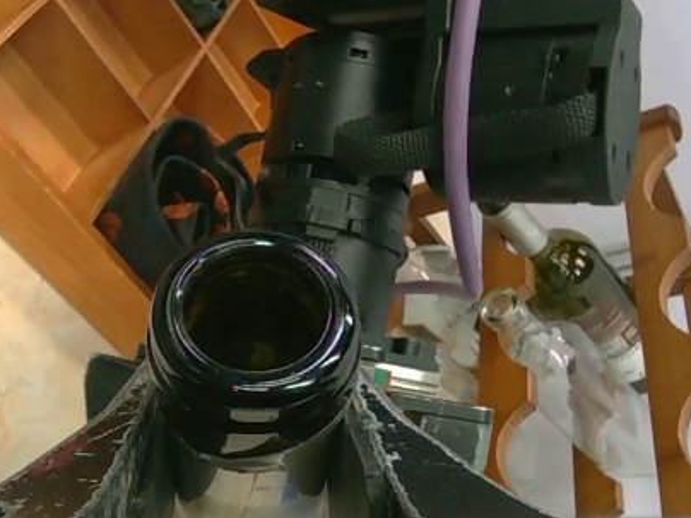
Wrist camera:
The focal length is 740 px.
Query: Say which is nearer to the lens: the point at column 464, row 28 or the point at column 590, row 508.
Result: point at column 464, row 28
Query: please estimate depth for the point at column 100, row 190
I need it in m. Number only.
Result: 0.367
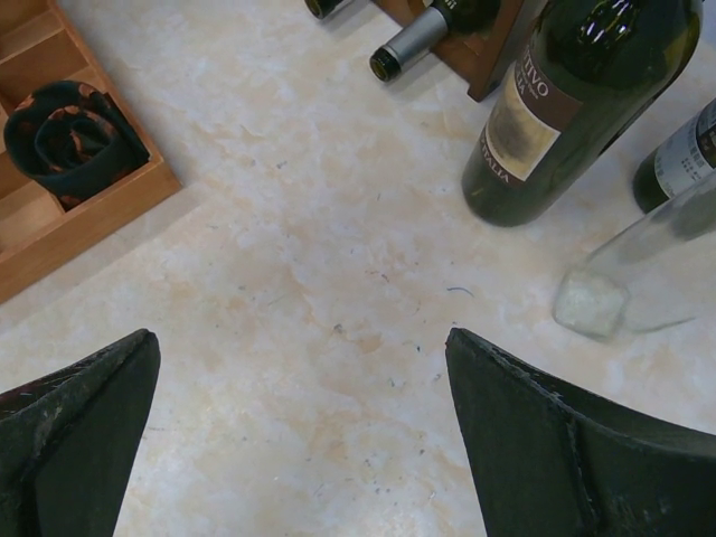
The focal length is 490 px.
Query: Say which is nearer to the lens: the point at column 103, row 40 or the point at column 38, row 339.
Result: point at column 38, row 339
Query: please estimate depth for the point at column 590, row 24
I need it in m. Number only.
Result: 0.237
